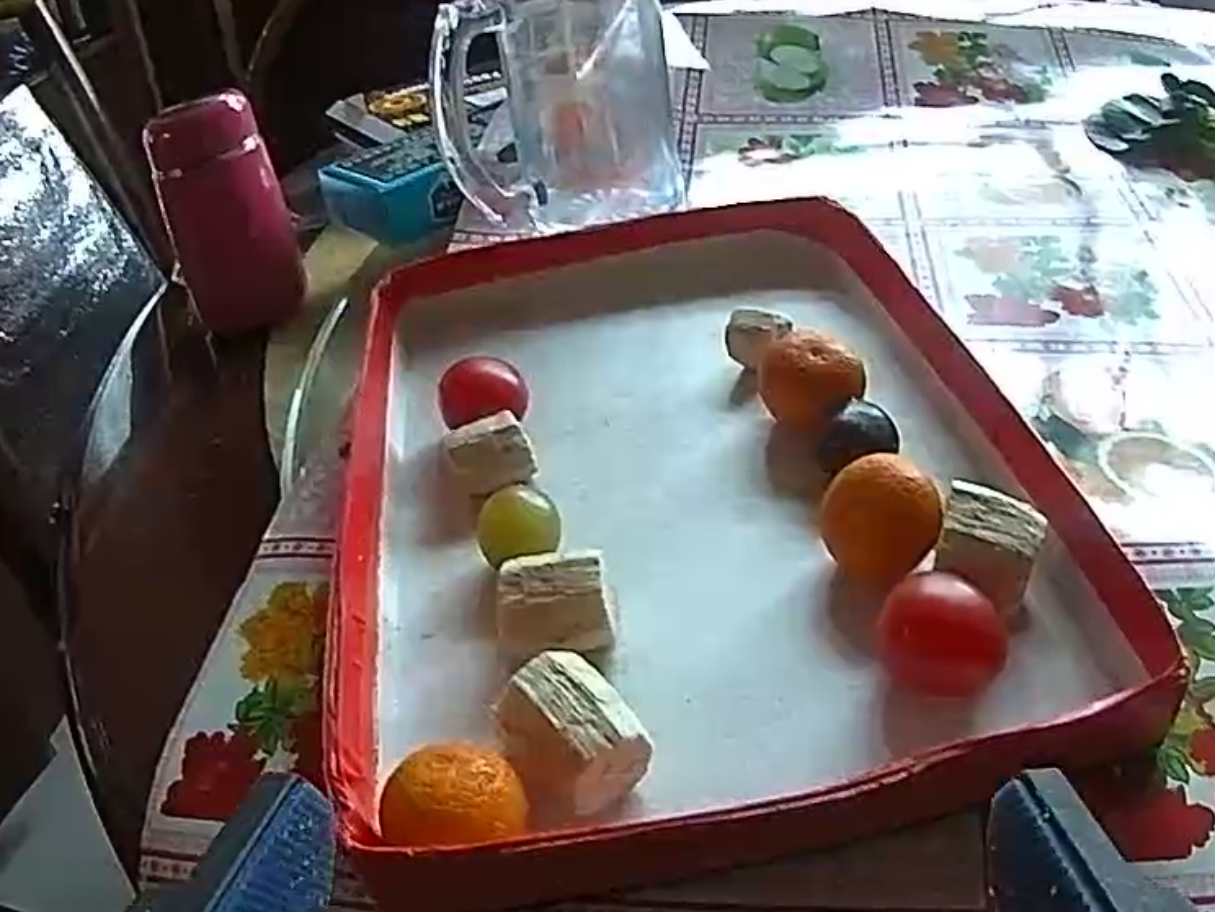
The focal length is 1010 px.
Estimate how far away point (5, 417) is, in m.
0.628
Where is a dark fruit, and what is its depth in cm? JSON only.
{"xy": [856, 433], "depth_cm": 31.4}
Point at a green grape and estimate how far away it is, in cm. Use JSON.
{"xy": [521, 522], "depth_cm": 29.9}
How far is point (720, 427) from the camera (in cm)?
35.8
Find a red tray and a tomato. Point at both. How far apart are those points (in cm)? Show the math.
Red tray: pixel (784, 742), depth ~ 25.0 cm
Tomato: pixel (938, 625), depth ~ 24.1 cm
Offset in the image plane ~ 4.8 cm
Depth offset = 25.0 - 24.1 = 0.9 cm
Straight-line distance = sqrt(offset in the image plane**2 + depth offset**2) = sqrt(4.8**2 + 0.9**2) = 4.9 cm
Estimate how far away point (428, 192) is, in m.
0.523
